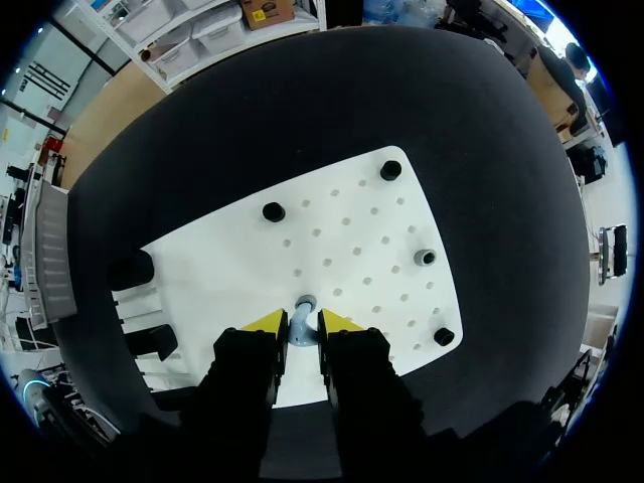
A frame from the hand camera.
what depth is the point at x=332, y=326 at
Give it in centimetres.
Approximately 8.8cm.
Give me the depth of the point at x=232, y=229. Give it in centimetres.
About 13.7cm from the camera.
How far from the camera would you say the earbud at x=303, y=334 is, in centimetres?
I'd say 9.2cm.
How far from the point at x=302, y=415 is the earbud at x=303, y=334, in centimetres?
Estimated: 10.4cm.
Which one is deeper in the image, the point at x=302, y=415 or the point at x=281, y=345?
The point at x=302, y=415, I'd say.
